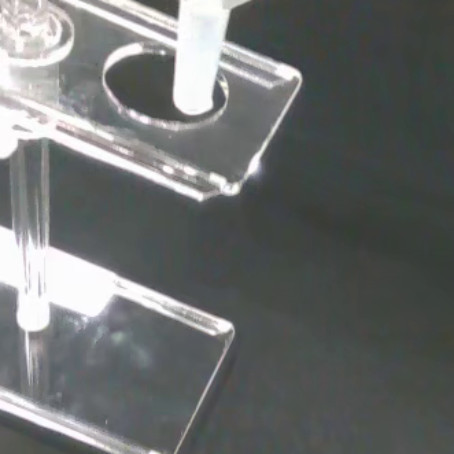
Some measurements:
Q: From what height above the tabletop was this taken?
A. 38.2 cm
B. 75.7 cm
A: A
